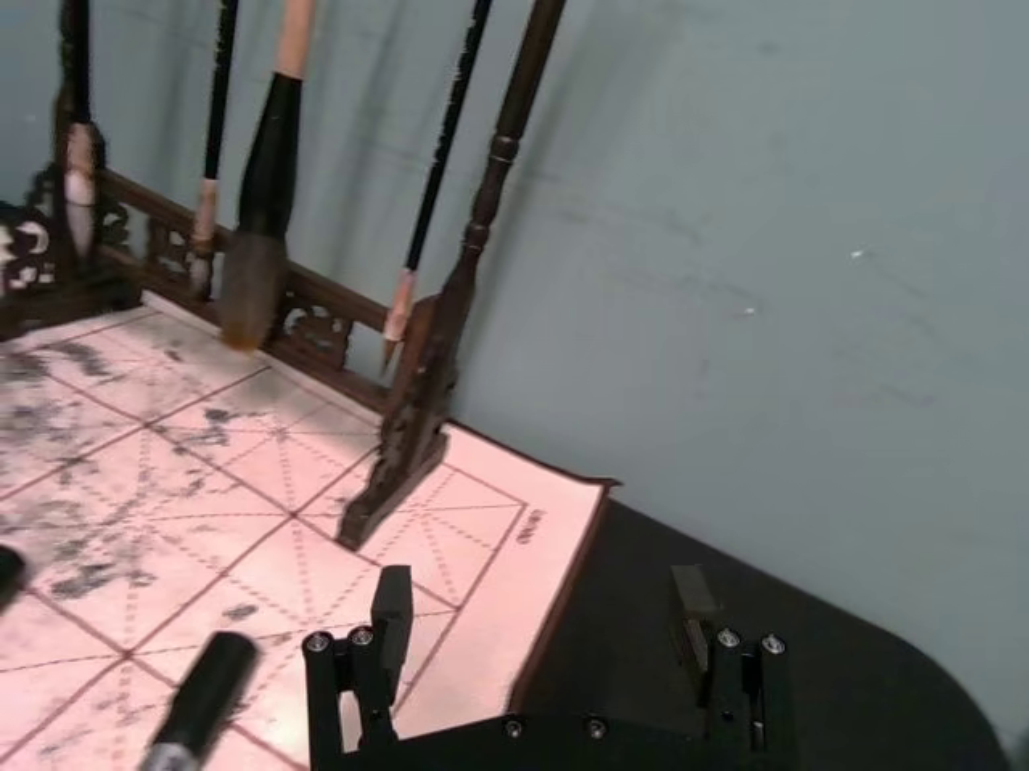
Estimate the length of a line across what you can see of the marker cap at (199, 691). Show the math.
Physical size ≈ 2.0 cm
Opposite edges: (181, 681), (230, 709)
Apparent size = sqrt((230 - 181)^2 + (709 - 681)^2) = 56 px
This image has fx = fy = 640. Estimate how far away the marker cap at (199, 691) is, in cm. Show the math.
Distance from the camera = focal length * physical size / apparent size = 640 * 2.0 / 56 = 22.9 cm
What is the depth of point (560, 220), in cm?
39.2
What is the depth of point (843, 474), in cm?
39.3
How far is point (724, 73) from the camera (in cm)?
33.7
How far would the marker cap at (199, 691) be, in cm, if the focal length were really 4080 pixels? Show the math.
Distance from the camera = focal length * physical size / apparent size = 4080 * 2.0 / 56 = 145.7 cm
